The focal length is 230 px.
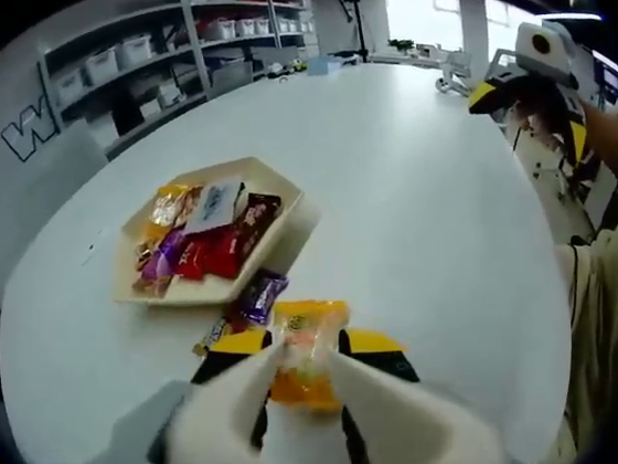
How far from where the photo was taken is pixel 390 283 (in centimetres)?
16.4

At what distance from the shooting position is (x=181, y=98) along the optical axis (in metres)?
1.82

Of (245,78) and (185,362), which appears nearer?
(185,362)

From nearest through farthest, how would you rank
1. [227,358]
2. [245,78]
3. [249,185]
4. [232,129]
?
[227,358] → [249,185] → [232,129] → [245,78]

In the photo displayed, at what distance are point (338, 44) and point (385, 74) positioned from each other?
158.03 inches

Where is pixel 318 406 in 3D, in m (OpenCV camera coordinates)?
(0.006, 0.100, 0.107)

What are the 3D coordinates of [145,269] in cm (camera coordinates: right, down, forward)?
(-15.2, 3.5, 17.6)

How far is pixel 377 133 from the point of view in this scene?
357 millimetres

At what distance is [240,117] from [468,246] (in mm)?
602

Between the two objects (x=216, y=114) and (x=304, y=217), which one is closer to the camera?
(x=304, y=217)

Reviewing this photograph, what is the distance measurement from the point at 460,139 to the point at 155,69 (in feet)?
8.89

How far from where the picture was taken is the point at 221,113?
66.6 cm

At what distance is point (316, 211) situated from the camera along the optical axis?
9.18 inches

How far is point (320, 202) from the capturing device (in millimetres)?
242

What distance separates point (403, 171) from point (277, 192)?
0.511ft

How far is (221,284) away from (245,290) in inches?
0.98

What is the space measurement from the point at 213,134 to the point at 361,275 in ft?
1.63

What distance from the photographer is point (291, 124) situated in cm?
43.8

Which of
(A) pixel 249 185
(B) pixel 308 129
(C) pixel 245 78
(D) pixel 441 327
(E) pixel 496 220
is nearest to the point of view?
(D) pixel 441 327

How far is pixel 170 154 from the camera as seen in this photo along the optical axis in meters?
0.46

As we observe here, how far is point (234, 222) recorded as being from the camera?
0.659 ft

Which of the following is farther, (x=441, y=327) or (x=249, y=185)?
(x=249, y=185)

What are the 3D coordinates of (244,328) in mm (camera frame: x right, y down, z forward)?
(-45, 68, 148)
